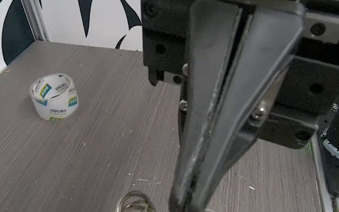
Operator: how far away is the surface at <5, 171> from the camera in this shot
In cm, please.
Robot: The range from the camera to the surface at <5, 171> is 43.3 cm.
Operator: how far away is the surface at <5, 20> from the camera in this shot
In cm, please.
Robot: The range from the camera to the surface at <5, 20> is 71.6 cm.
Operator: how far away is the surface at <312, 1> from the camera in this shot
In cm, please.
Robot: The range from the camera to the surface at <312, 1> is 12.7 cm.
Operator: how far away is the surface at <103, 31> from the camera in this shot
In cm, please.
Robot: The range from the camera to the surface at <103, 31> is 79.7 cm.
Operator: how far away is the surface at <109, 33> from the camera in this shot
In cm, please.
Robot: The range from the camera to the surface at <109, 33> is 79.8 cm.
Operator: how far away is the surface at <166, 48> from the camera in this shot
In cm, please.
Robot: The range from the camera to the surface at <166, 48> is 14.7 cm.
